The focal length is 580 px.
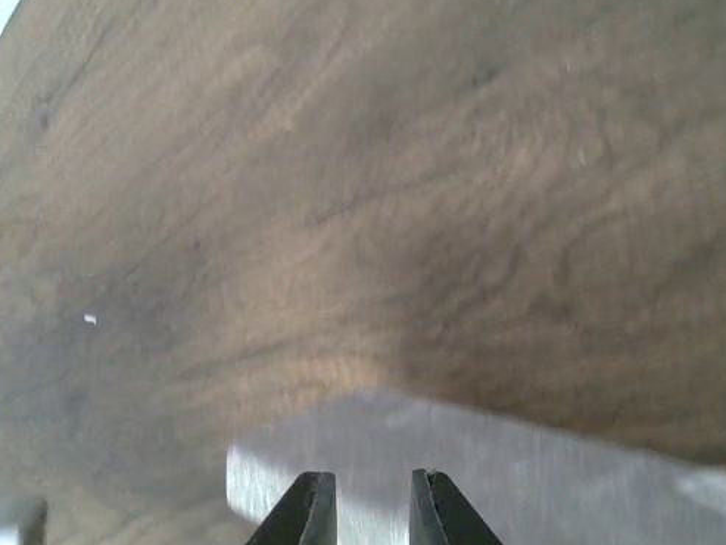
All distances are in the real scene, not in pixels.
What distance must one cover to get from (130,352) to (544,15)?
280 mm

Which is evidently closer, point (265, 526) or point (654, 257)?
point (265, 526)

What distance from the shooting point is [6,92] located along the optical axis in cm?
43.9

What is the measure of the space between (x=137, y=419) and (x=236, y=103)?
0.192m

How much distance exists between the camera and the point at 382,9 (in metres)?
0.218

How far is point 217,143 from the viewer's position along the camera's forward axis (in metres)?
0.282

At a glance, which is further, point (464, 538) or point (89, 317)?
point (89, 317)

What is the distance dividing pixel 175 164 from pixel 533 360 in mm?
212

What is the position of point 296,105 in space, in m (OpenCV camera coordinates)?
(-0.028, -0.071, 0.247)

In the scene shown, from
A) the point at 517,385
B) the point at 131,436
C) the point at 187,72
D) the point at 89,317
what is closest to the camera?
the point at 517,385

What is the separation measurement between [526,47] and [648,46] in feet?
0.120

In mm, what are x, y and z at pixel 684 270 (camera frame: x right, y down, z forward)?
(88, -1, 157)

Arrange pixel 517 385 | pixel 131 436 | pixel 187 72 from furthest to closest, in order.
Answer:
pixel 131 436
pixel 187 72
pixel 517 385

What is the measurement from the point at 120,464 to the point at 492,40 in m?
0.317

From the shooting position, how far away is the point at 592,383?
173 millimetres

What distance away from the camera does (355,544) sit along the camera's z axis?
0.400 feet

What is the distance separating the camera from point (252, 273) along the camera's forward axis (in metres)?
0.268

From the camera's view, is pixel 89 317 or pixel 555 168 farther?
pixel 89 317

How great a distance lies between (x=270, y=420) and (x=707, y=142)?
20.2cm

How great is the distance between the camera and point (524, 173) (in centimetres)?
18.5

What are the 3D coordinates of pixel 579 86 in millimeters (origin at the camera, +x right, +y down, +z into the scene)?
(65, -56, 174)

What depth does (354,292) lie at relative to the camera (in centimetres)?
23.0

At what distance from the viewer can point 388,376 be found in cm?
22.1
